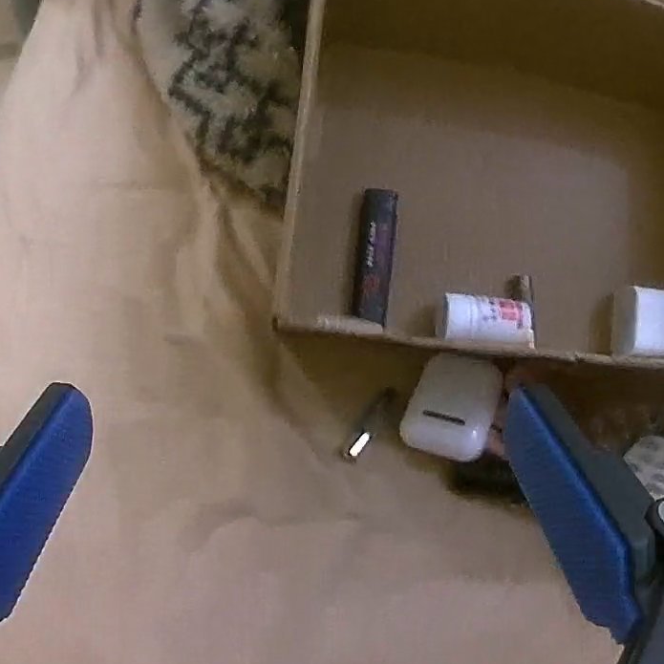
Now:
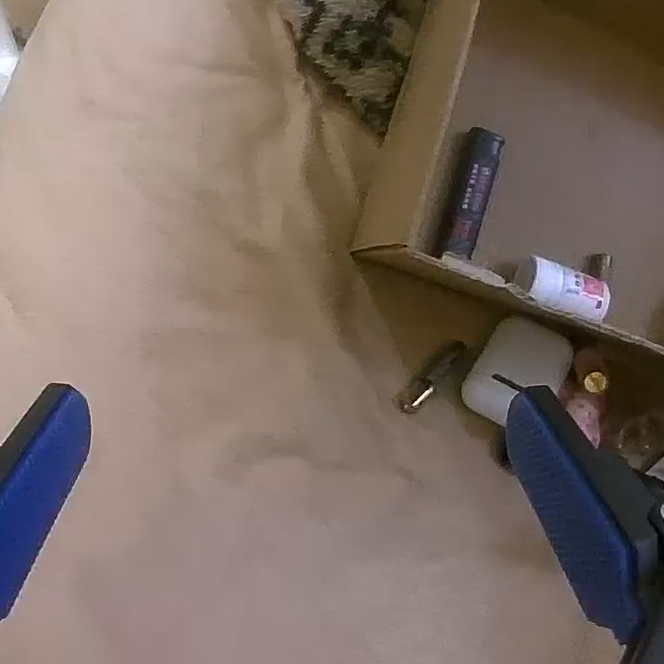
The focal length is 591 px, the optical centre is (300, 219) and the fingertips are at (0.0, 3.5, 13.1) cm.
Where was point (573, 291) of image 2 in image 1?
[490, 318]
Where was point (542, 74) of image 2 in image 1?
[425, 122]
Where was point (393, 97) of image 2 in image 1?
[285, 180]
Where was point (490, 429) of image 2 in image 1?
[436, 461]
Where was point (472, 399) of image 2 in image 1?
[410, 437]
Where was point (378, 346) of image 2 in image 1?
[310, 407]
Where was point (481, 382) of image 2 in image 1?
[415, 420]
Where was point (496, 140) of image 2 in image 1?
[390, 196]
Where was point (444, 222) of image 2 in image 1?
[355, 281]
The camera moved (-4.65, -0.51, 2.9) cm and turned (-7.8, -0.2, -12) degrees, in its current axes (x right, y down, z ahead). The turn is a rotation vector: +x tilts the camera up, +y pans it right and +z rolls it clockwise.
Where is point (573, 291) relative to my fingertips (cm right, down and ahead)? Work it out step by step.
Match in image 1: (490, 318)
Lens distortion: too large to triangulate
Depth by eye ~ 27.8 cm
Right of the camera ~ 14.0 cm
Down from the camera ~ 3.7 cm
From the fingertips = (right, down, depth) - fingertips = (14.0, 3.7, 27.8) - (0.0, 3.5, 13.1) = (14.0, 0.2, 14.7) cm
Between the fingers? no
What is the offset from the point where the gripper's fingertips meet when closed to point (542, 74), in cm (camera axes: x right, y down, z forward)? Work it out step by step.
Match in image 1: (425, 122)
Lens distortion: too large to triangulate
Depth by eye ~ 31.9 cm
Right of the camera ~ 14.2 cm
Down from the camera ~ -8.6 cm
From the fingertips = (right, down, depth) - fingertips = (14.2, -8.6, 31.9) - (0.0, 3.5, 13.1) = (14.2, -12.1, 18.8) cm
Between the fingers? no
